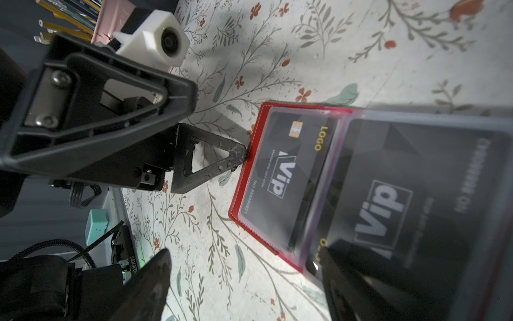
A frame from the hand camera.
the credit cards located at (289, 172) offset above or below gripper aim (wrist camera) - Up 24 millimeters
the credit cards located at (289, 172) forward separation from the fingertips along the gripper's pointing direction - 46 millimeters
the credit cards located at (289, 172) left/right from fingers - Right 27 millimeters
